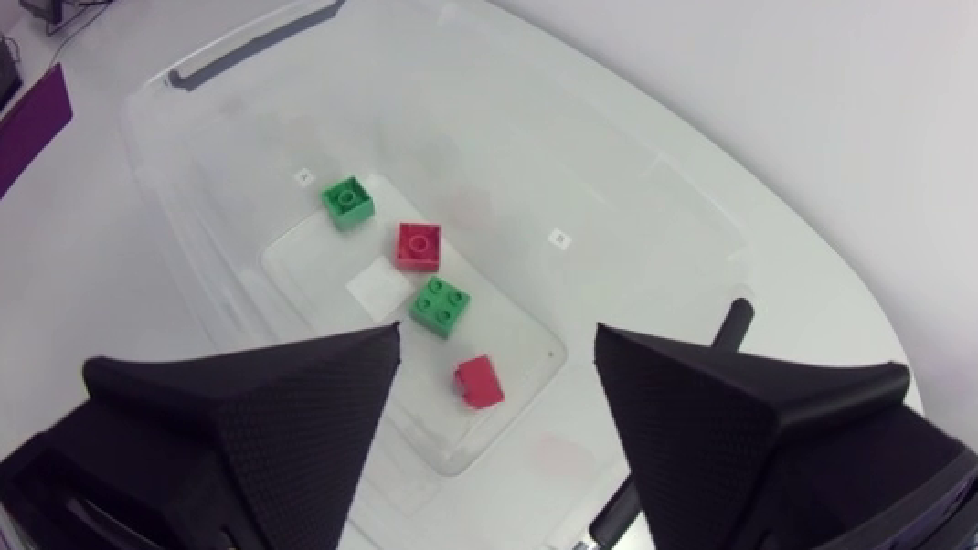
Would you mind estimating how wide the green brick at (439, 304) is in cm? Roughly 3.2 cm.
